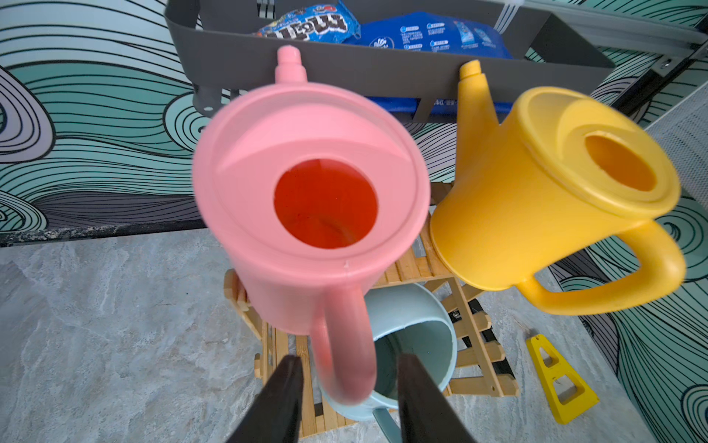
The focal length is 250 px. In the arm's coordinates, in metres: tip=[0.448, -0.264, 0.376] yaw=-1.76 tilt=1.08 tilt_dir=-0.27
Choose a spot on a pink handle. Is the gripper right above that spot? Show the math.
Pink handle: at (345, 338)
Spot straight below the gripper: (349, 365)
Error right in the image ≈ -0.004 m
Error up in the image ≈ 0.006 m
Image right, in the arm's axes = (cos(yaw), sin(yaw)) = (cos(-1.76), sin(-1.76)) = (-0.188, -0.982)
Image up, in the arm's axes = (-sin(yaw), cos(yaw)) = (0.982, -0.188)
Move = error right × image right + error up × image up = -0.004 × (-0.188, -0.982) + 0.006 × (0.982, -0.188) = (0.007, 0.003) m
New position = tip + move = (0.448, -0.264) + (0.007, 0.003) = (0.455, -0.261) m
Length of the move = √(0.007² + 0.003²) = 0.008 m
Lined up (within 0.02 m)? 0.008 < 0.02, so yes
